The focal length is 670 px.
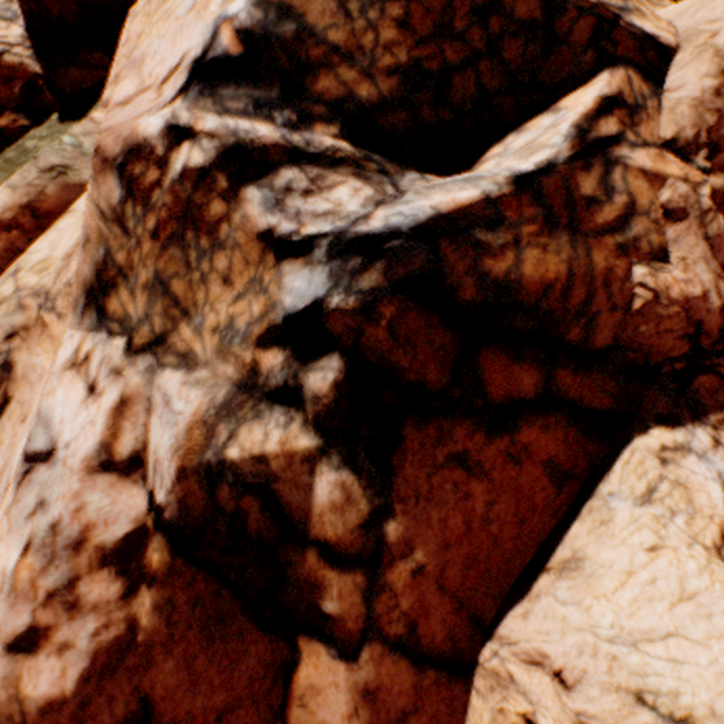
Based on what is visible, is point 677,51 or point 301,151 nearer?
point 301,151

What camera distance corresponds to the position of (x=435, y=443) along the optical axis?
25.5 feet

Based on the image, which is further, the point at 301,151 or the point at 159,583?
the point at 301,151

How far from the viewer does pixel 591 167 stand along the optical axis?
26.9 feet

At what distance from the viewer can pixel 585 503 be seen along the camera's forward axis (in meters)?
8.08

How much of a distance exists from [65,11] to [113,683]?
23.8 metres

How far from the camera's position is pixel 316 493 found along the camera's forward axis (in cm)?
758

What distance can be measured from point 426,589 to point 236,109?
635cm

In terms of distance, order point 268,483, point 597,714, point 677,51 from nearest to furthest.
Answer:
point 597,714
point 268,483
point 677,51

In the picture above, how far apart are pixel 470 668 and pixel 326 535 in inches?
90.7

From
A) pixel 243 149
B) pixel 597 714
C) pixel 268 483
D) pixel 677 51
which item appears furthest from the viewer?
pixel 677 51

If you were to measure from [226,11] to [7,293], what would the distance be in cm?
1028

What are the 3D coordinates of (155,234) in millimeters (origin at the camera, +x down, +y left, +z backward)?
(-1661, 2683, -8470)

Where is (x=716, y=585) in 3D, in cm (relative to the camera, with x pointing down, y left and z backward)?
(220, -351, -689)

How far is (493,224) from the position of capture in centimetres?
759

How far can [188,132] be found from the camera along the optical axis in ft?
27.1

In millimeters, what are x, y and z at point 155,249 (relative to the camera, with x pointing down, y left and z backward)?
(-1474, 2688, -8494)

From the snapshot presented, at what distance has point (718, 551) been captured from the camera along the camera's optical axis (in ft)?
24.2

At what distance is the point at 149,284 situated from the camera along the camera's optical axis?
8.61m

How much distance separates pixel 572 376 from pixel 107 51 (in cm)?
2271

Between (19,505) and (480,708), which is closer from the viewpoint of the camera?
(480,708)

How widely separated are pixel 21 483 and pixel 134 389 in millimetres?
1916

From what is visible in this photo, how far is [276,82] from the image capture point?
28.1 feet
